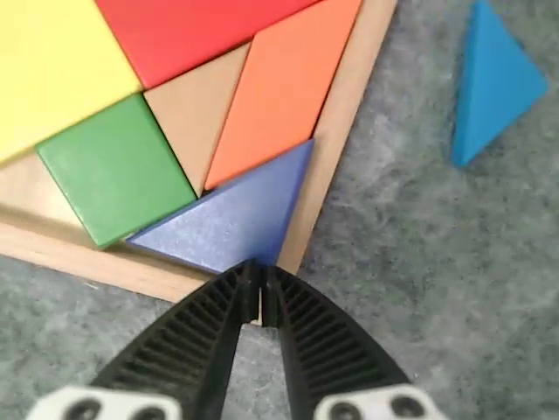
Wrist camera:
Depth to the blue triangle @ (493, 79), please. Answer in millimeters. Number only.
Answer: 118
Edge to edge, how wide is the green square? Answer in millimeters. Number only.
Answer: 36
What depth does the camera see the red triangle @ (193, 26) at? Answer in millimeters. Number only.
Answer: 112
